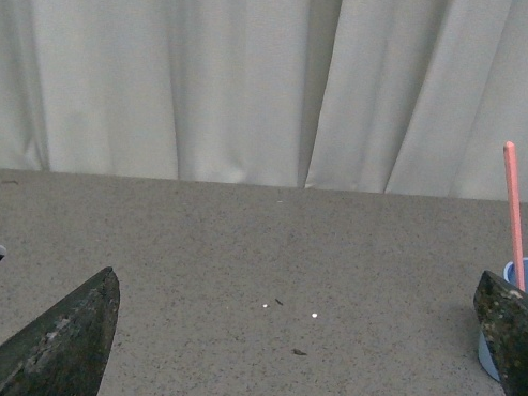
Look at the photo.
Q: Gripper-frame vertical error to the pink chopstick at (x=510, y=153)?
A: down by 6.0 centimetres
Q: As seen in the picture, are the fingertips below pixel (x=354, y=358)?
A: no
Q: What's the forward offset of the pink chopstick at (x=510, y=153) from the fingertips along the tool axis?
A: 22.2 centimetres
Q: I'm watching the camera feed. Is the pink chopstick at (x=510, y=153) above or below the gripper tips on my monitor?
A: above
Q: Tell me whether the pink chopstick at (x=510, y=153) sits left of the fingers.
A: no
